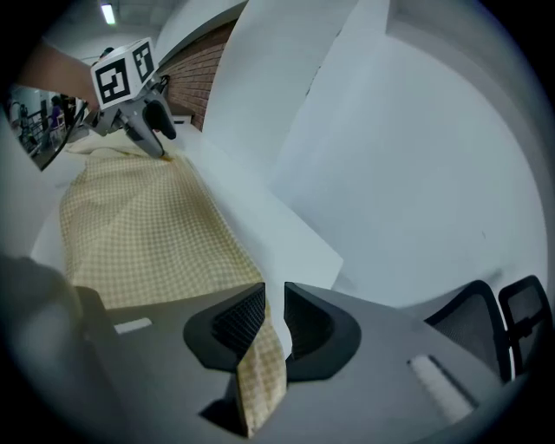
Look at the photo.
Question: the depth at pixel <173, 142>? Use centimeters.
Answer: About 32.5 cm

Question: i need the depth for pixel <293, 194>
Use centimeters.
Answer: About 46.1 cm

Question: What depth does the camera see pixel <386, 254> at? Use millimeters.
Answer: About 333 mm

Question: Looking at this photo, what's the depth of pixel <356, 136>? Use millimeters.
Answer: About 283 mm

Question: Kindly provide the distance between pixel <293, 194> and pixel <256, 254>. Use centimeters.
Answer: About 31.9 cm

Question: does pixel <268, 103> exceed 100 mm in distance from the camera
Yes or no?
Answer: Yes

